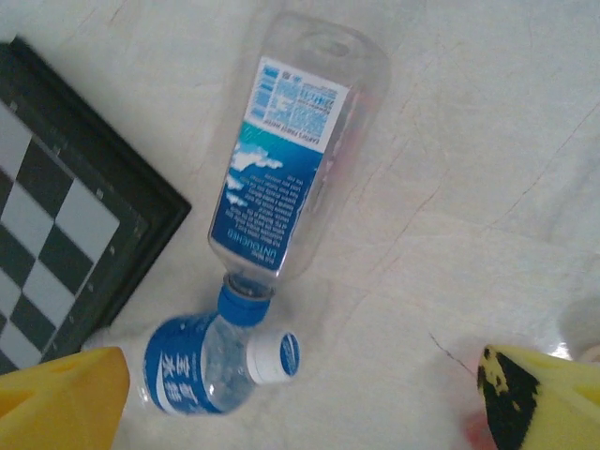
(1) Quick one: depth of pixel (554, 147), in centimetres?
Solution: About 17.1 cm from the camera.
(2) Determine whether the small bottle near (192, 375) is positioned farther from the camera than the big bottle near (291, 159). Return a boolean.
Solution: True
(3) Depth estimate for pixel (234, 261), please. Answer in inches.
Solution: That's 7.3 in.
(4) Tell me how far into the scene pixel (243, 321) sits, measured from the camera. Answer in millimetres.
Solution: It's roughly 213 mm from the lens.
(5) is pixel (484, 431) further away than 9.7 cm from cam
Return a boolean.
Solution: True
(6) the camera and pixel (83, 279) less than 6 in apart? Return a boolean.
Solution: False
